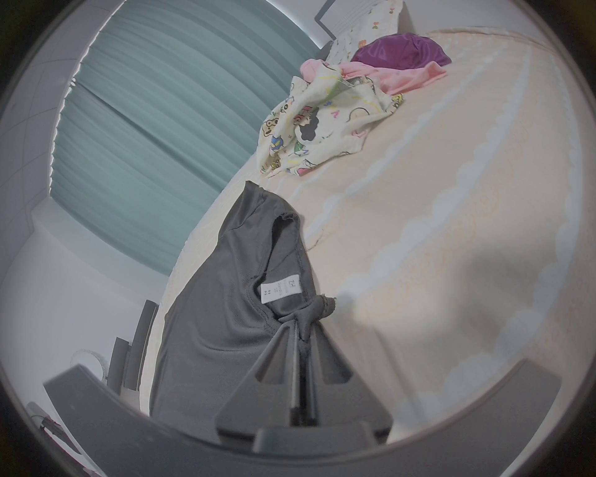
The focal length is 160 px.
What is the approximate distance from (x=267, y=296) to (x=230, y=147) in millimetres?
1568

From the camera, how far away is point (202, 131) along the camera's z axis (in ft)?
3.719

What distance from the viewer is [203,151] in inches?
48.80

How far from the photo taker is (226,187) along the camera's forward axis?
102.0 cm

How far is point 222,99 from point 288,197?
1.493m

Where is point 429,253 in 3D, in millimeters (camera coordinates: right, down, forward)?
(75, 8, 76)

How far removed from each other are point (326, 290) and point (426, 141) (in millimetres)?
158

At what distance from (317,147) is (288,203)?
8.6 cm

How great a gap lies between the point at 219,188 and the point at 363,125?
164.2cm

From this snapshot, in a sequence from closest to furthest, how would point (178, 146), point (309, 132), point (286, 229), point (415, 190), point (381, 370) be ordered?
point (381, 370) < point (415, 190) < point (286, 229) < point (309, 132) < point (178, 146)

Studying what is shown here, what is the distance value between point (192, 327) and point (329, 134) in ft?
1.235

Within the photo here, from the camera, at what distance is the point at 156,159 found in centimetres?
113.7

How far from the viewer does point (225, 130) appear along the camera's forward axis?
3.878ft

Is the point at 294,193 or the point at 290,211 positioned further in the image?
the point at 294,193

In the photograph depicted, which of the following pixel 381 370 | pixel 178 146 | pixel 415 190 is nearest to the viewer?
pixel 381 370

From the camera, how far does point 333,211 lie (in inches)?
5.88

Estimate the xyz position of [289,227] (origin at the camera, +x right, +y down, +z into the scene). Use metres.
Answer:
(-0.009, -0.013, 0.178)

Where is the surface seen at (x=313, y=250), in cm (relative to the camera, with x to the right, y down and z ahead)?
(1.4, 1.0, 14.3)

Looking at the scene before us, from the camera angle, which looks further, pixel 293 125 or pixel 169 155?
pixel 169 155

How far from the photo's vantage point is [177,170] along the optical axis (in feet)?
4.174

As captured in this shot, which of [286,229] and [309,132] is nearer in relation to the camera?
[286,229]

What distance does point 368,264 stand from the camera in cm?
10.1

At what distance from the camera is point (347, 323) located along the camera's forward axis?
91 millimetres
